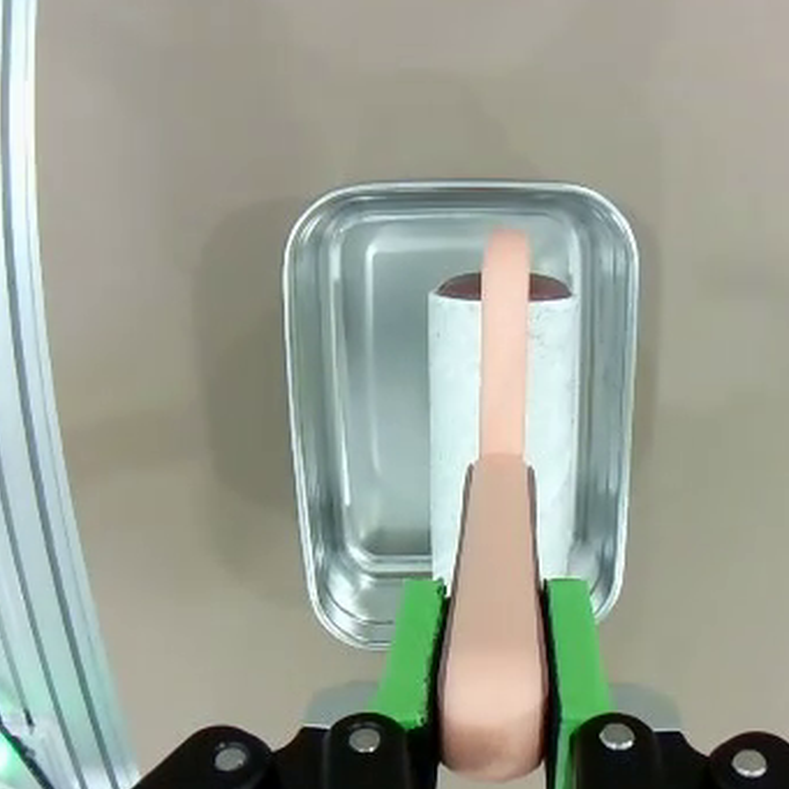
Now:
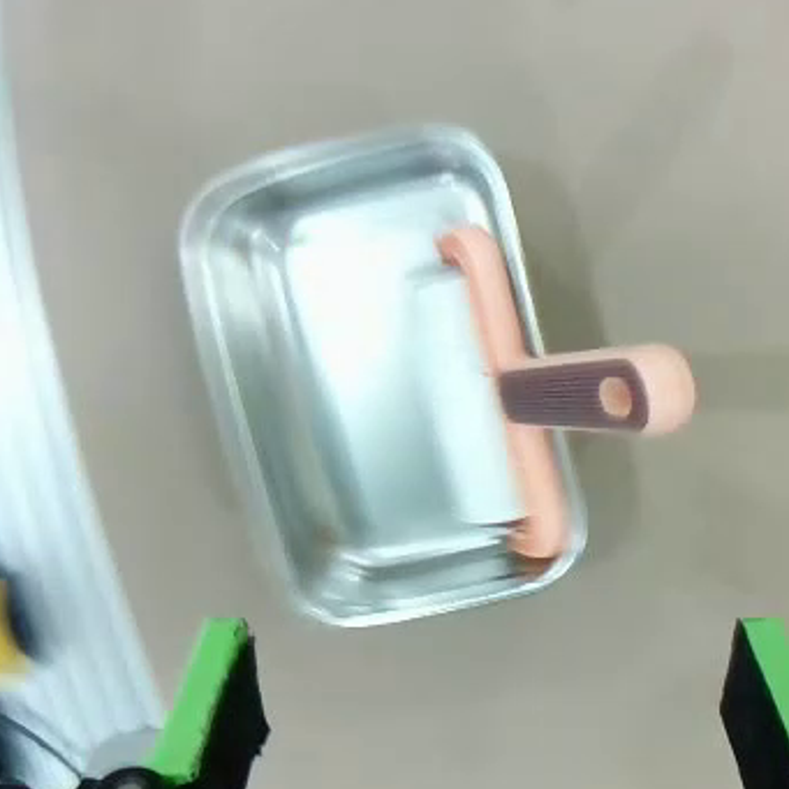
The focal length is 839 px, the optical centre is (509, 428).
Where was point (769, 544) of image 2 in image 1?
[736, 603]
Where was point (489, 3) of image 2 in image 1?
[628, 21]
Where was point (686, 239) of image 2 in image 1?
[747, 319]
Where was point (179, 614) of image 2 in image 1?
[142, 580]
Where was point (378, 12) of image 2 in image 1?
out of view
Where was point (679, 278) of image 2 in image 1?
[730, 354]
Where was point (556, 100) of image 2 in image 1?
[667, 148]
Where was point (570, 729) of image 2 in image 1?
hidden
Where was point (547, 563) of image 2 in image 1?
hidden
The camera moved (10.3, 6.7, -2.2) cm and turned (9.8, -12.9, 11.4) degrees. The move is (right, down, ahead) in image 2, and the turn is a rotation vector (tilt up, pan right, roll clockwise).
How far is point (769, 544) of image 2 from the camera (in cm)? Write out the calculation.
Match in image 1: (736, 603)
Lens distortion: too large to triangulate
Estimated depth ≈ 37.7 cm
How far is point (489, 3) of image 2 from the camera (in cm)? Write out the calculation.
Match in image 1: (628, 21)
Lens distortion: too large to triangulate
Estimated depth ≈ 35.1 cm
